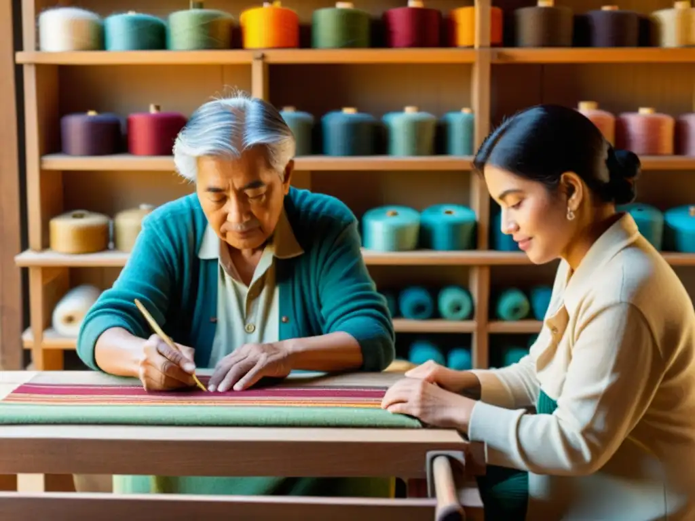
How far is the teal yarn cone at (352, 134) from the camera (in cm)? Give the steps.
Endpoints: (320, 124), (377, 124)
Real size ≈ 22.8 cm
Size in pixels = 377 − 320 = 57 px
Focal length ≈ 910 px
Depth = focal length × real size / size in pixels = 910 × 22.8 / 57 = 364.0 cm
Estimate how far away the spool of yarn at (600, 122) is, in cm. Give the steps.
Endpoints: (578, 102), (615, 140)
Real size ≈ 21.2 cm
Size in pixels = √((615 − 578)² + (140 − 102)²) = 53 px
Depth = focal length × real size / size in pixels = 910 × 21.2 / 53 = 364.0 cm
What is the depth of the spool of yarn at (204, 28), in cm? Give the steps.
Endpoints: (166, 25), (233, 25)
Real size ≈ 26.6 cm
Size in pixels = 233 − 166 = 67 px
Depth = focal length × real size / size in pixels = 910 × 26.6 / 67 = 361.3 cm
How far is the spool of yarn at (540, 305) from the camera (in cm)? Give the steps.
Endpoints: (546, 285), (537, 320)
Real size ≈ 15.2 cm
Size in pixels = √((546 − 537)² + (320 − 285)²) = 36 px
Depth = focal length × real size / size in pixels = 910 × 15.2 / 36 = 384.2 cm
